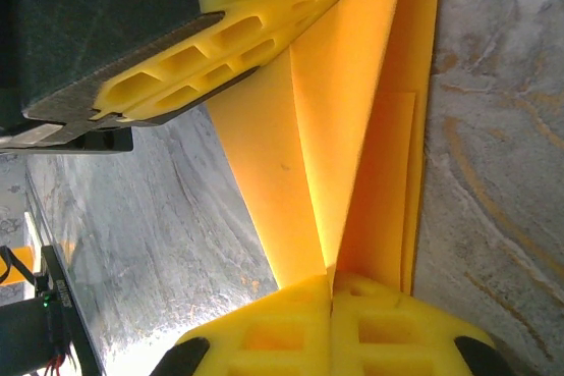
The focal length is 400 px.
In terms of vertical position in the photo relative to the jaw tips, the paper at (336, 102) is further up.
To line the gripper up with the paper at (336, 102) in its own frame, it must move 4.0 cm up.
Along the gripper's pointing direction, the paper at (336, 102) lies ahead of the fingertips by 2.2 cm.
